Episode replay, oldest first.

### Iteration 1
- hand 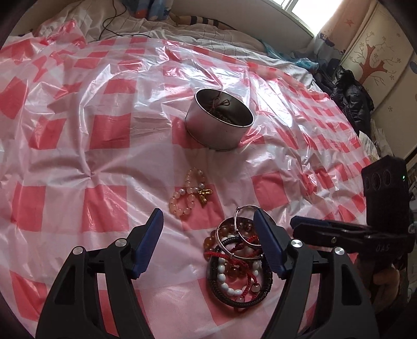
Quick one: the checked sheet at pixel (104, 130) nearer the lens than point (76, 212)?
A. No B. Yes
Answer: A
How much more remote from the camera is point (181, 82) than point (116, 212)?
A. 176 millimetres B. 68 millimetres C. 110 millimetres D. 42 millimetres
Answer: A
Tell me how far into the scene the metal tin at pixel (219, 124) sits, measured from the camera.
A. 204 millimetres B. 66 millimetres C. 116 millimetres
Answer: A

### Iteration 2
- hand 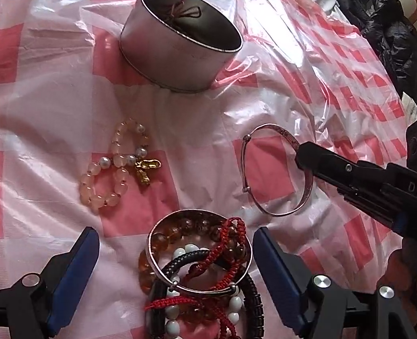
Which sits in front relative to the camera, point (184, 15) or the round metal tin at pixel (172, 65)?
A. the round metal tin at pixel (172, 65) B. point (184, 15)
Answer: A
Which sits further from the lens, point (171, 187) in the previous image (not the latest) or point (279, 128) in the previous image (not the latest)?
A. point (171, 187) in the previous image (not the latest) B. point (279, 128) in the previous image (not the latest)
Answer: B
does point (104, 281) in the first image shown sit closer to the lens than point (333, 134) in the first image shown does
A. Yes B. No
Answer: A
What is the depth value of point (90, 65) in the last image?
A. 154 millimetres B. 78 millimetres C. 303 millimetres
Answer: A
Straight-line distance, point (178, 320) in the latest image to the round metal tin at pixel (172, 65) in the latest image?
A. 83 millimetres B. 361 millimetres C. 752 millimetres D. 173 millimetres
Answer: D
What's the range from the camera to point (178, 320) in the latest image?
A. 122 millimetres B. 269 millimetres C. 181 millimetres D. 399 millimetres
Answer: A
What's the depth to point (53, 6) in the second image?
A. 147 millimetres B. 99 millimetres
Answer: A
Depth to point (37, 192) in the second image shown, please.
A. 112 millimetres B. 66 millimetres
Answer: A
